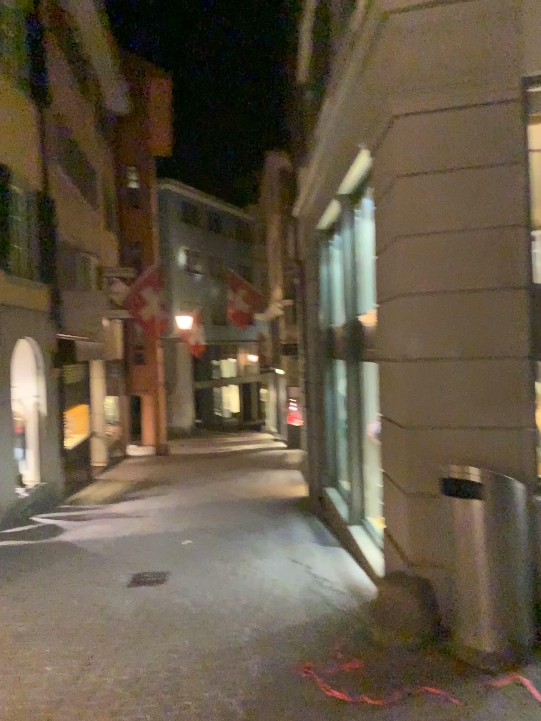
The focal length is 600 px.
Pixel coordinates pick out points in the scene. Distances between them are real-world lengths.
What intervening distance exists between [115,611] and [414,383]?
10.2 feet

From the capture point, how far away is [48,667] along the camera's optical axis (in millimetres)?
3979

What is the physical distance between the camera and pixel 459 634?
145 inches

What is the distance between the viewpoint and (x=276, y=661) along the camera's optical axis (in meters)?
3.87

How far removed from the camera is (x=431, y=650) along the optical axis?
383 centimetres

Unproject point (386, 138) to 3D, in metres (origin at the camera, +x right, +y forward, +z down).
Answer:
(0.83, 4.27, -1.53)

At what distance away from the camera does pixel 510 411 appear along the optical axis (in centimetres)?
403

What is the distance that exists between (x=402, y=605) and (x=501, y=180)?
292 centimetres

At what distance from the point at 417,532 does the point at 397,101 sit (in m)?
3.05

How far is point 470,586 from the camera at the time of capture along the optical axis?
3.58 m

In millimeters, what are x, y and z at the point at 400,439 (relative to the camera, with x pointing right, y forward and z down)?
(959, 4391, 636)

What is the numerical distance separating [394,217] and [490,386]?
1.35 meters

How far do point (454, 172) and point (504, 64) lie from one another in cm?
74

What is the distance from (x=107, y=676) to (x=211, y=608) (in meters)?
1.25

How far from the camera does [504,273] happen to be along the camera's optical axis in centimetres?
402

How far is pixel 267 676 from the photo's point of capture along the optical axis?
12.1ft

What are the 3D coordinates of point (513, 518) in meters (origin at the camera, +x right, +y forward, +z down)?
(1.48, 3.65, 1.01)

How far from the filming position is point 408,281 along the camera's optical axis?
4230 mm
